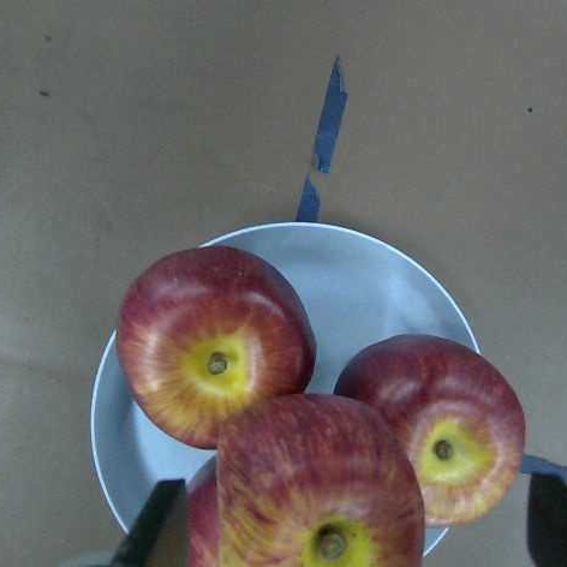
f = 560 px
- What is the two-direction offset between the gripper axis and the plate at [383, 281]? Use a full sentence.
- The sideways and vertical offset from the gripper's axis to the plate at [383, 281] is 2.0 centimetres to the right and 5.0 centimetres up.
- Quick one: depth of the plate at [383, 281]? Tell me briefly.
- The plate at [383, 281] is at a depth of 26.6 centimetres.
